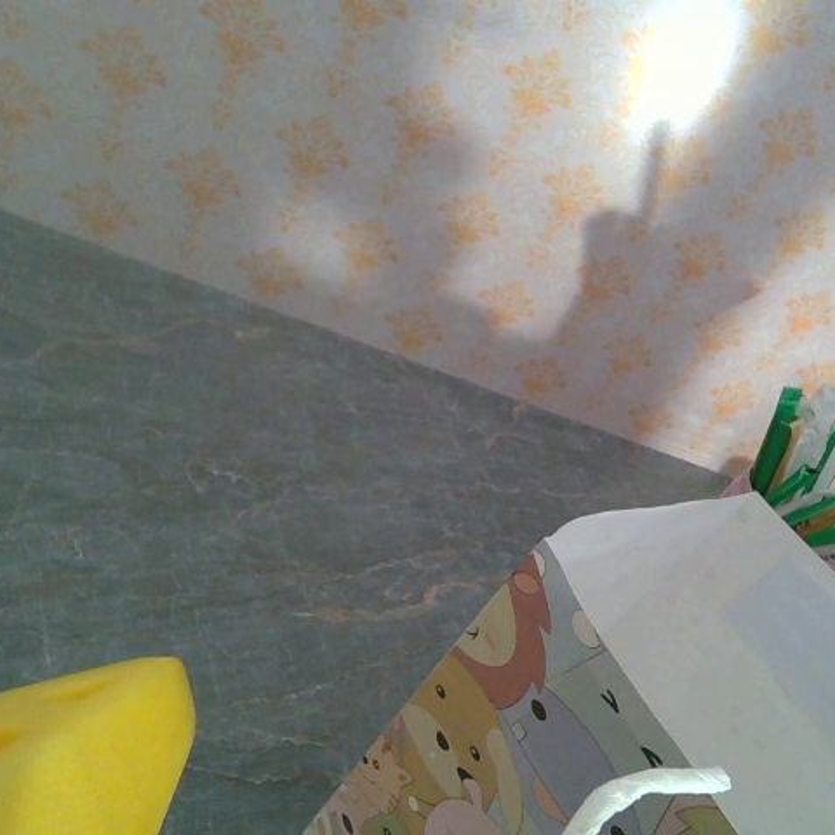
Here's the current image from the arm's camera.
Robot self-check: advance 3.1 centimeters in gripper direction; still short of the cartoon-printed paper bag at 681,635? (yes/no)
Yes.
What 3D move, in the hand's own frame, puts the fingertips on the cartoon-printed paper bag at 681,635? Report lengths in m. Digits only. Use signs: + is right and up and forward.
[0.044, -0.060, 0.071]
